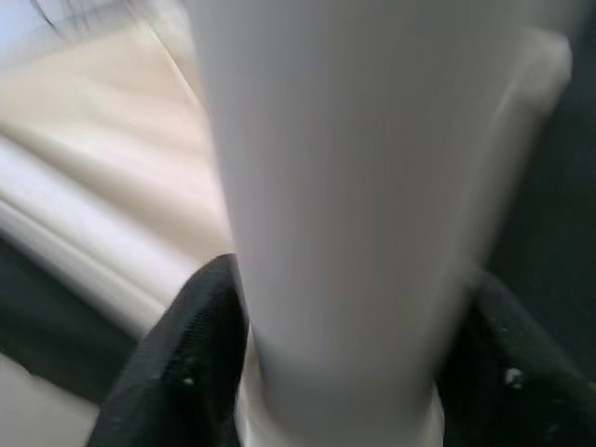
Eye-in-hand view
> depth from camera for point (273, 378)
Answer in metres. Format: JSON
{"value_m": 0.069}
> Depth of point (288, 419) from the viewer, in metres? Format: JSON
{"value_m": 0.071}
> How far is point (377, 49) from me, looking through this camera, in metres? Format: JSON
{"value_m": 0.060}
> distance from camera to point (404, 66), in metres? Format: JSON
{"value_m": 0.061}
